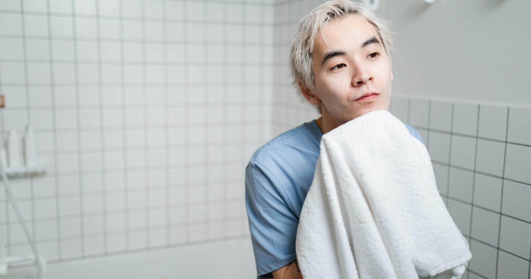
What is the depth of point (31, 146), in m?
1.897
